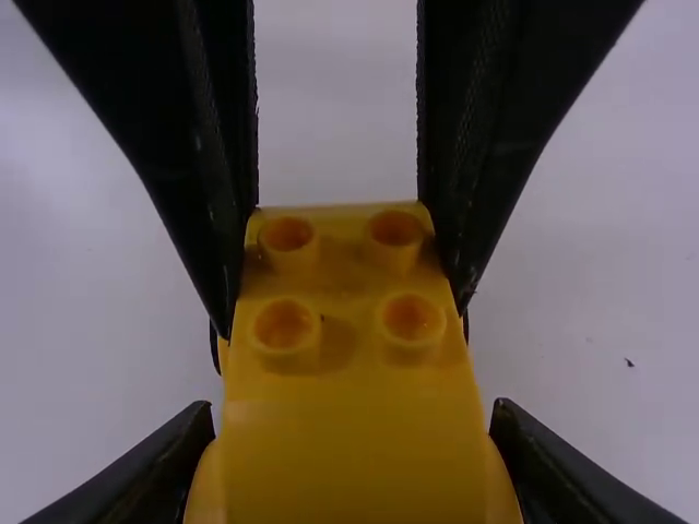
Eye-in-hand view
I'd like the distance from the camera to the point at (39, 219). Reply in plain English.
The range from the camera to the point at (39, 219) is 0.153 m.
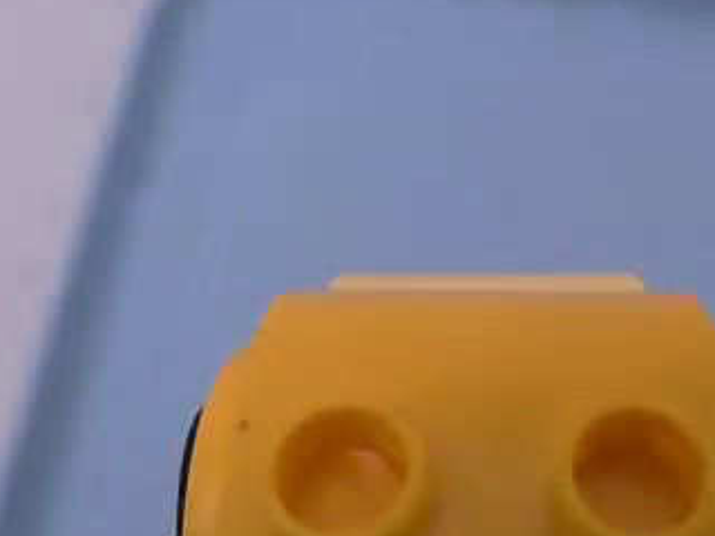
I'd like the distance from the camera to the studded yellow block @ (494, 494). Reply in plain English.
The range from the camera to the studded yellow block @ (494, 494) is 0.071 m.
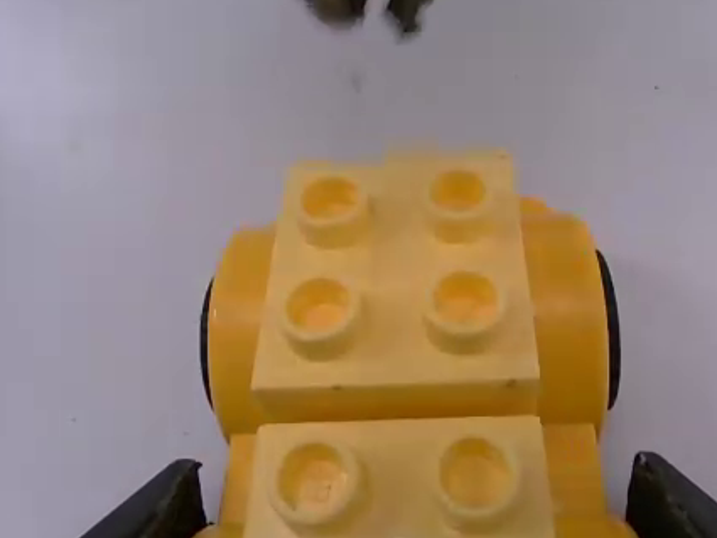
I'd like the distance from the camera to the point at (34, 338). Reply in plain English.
The range from the camera to the point at (34, 338) is 0.136 m.
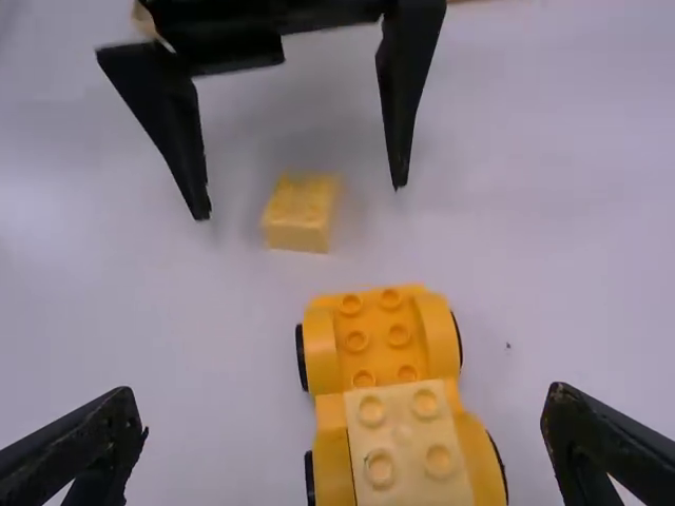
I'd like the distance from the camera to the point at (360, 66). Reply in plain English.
The range from the camera to the point at (360, 66) is 0.314 m.
